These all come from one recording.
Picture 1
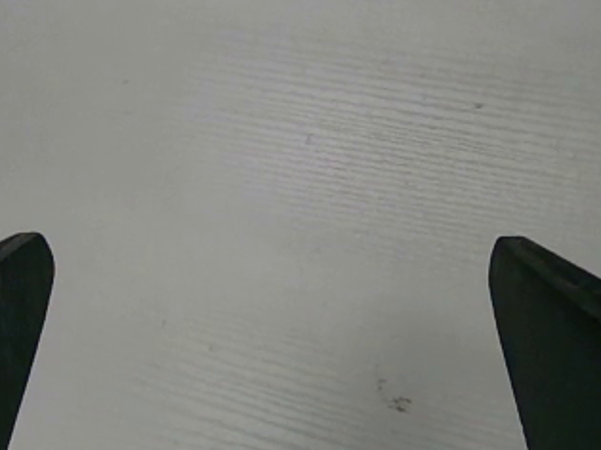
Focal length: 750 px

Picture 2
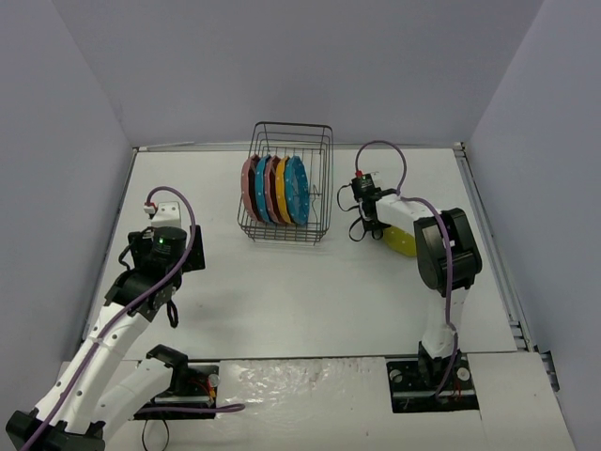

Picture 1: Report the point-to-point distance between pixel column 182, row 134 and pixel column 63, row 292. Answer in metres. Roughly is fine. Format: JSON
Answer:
{"answer_m": 0.09}
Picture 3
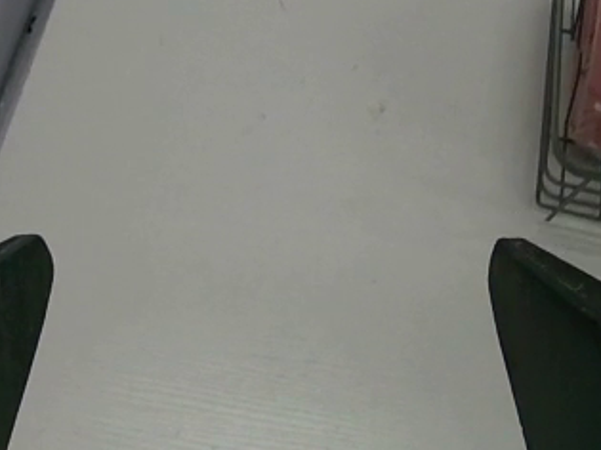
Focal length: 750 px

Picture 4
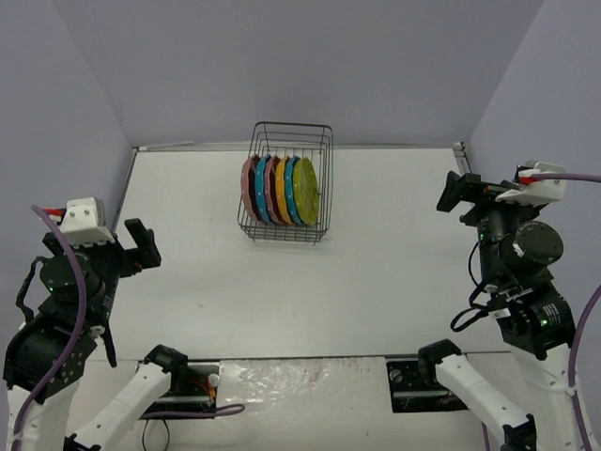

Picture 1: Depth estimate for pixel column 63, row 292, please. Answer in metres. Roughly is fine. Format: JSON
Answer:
{"answer_m": 0.35}
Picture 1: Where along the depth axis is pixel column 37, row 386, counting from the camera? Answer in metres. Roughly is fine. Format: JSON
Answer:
{"answer_m": 0.35}
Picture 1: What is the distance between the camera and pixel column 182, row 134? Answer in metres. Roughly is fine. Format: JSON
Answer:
{"answer_m": 0.34}
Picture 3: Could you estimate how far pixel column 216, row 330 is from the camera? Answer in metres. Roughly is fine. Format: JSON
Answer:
{"answer_m": 0.52}
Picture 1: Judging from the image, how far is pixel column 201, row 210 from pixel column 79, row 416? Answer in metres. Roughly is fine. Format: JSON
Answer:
{"answer_m": 0.11}
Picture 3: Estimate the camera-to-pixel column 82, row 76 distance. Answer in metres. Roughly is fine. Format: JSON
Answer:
{"answer_m": 0.60}
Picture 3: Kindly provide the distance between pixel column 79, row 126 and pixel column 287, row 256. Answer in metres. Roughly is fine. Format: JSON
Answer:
{"answer_m": 0.20}
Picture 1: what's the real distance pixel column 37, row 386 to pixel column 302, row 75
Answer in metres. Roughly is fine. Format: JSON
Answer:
{"answer_m": 0.19}
